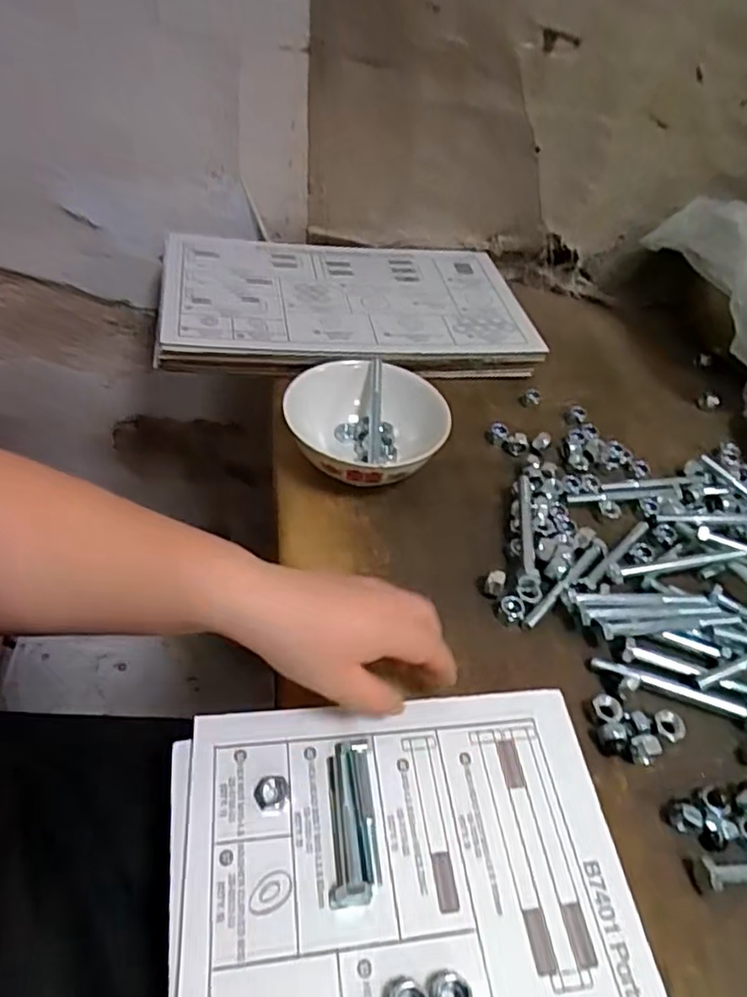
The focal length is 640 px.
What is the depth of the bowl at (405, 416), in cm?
53.0
